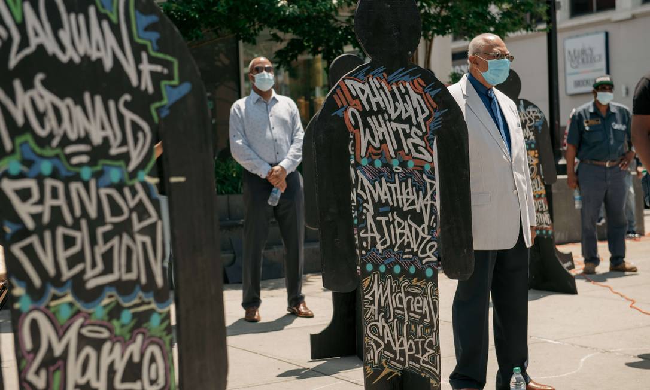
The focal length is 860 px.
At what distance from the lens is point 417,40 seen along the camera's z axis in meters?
4.06

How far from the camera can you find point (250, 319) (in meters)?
7.19

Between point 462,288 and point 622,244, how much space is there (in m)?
5.53

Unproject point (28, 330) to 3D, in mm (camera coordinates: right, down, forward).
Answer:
(-823, 376, 2383)

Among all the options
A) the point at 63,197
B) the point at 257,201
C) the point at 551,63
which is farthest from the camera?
the point at 551,63

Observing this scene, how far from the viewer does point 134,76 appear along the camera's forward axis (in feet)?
8.16

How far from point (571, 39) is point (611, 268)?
70.2 ft

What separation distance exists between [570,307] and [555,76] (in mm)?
6141

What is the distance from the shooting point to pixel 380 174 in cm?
398

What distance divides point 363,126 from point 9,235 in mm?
1960

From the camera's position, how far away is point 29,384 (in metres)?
2.38

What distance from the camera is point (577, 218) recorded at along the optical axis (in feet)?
41.2

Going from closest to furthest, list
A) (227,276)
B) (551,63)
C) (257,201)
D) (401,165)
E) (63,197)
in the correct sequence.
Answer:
(63,197) < (401,165) < (257,201) < (227,276) < (551,63)

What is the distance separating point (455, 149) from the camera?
4055 mm

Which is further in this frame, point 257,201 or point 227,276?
point 227,276

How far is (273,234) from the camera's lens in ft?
33.8

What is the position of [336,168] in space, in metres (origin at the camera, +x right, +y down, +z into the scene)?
(0.05, -0.12, 3.94)

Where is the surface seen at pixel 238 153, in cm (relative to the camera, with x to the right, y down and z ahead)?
(-74, -36, 735)

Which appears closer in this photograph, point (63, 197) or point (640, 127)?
point (63, 197)

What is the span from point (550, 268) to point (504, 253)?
3.72 metres

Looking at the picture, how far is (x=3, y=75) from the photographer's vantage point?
91.7 inches

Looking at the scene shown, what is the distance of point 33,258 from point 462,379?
2848 mm

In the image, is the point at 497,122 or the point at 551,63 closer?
the point at 497,122
